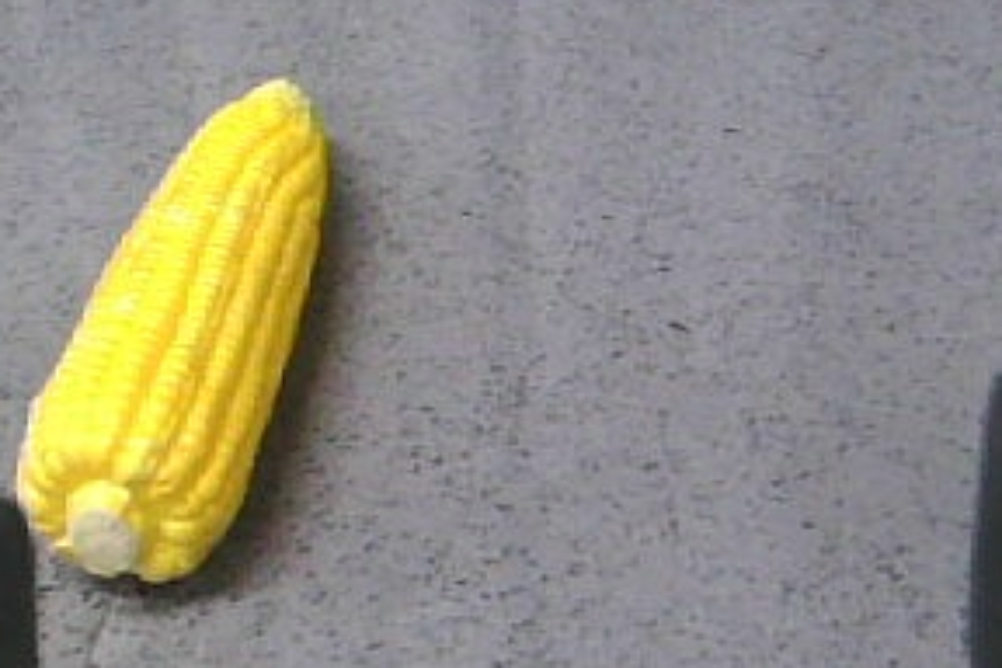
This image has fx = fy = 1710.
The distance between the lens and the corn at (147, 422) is 36.4 cm.
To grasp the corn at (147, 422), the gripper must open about 4.7 cm.
